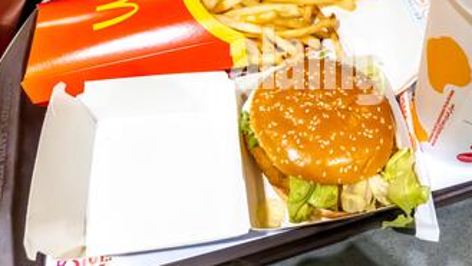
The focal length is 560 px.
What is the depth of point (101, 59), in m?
0.338
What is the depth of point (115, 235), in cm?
28.6
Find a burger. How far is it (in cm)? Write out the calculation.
Pixel: (329, 143)
Edges: (260, 82), (412, 213)
Apparent size = √((412 − 260)² + (213 − 82)²) = 201 px
True size ≈ 10.8 cm
Depth = focal length × true size ÷ apparent size = 560 × 10.8 ÷ 201 = 30.1 cm
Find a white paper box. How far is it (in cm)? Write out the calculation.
Pixel: (137, 167)
Edges: (27, 210), (237, 133)
Apparent size = √((237 − 27)² + (210 − 133)²) = 224 px
True size ≈ 12.2 cm
Depth = focal length × true size ÷ apparent size = 560 × 12.2 ÷ 224 = 30.5 cm
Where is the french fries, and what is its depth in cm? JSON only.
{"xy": [277, 9], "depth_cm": 36.2}
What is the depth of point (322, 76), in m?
0.327
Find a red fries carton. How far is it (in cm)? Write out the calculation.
Pixel: (128, 36)
Edges: (30, 51), (240, 33)
Apparent size = √((240 − 30)² + (51 − 33)²) = 211 px
True size ≈ 12.9 cm
Depth = focal length × true size ÷ apparent size = 560 × 12.9 ÷ 211 = 34.2 cm
